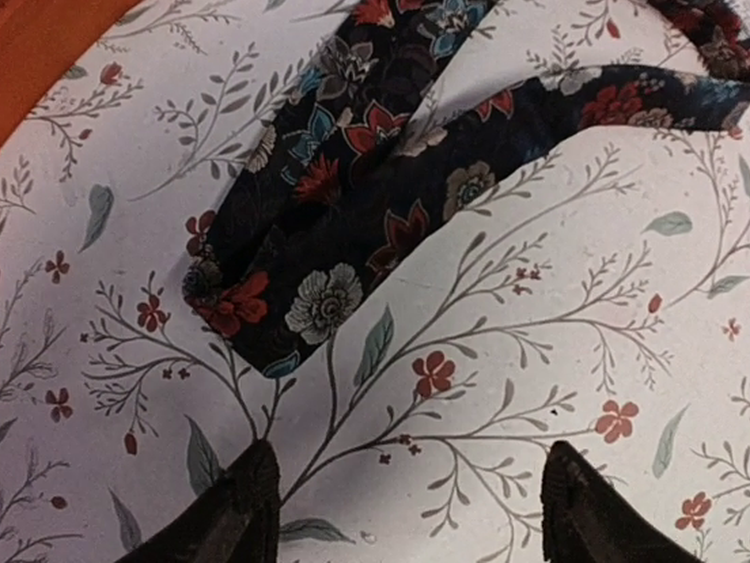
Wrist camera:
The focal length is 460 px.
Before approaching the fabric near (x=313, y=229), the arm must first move 29 mm to the left and 30 mm up.
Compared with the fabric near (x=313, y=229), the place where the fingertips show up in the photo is lower.
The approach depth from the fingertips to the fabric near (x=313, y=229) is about 58 mm.
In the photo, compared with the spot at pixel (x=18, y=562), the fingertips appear higher.
